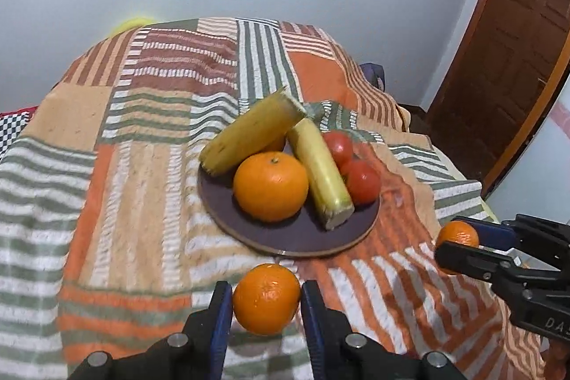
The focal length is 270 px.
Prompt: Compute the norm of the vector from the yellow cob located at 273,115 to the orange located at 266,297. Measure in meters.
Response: ~0.161 m

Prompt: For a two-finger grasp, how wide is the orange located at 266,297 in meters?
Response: ~0.028 m

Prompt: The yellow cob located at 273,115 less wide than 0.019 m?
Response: No

